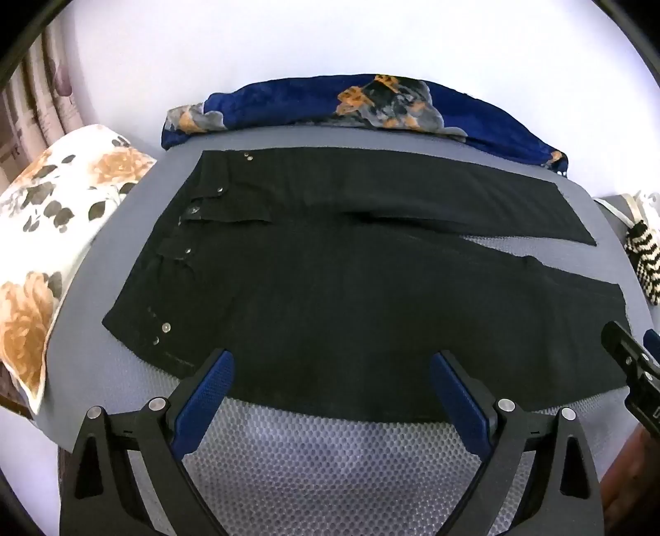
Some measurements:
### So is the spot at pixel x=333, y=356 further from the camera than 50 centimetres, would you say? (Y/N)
N.

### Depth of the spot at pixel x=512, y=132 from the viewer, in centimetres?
About 40.2 centimetres from the camera.

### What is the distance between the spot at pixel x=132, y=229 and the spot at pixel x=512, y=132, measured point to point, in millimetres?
Looks like 779 millimetres.

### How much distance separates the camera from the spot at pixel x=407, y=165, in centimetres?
38.0 centimetres from the camera.

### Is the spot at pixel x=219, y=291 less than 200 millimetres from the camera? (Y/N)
N.

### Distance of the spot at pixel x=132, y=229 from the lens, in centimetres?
30.5 centimetres from the camera.

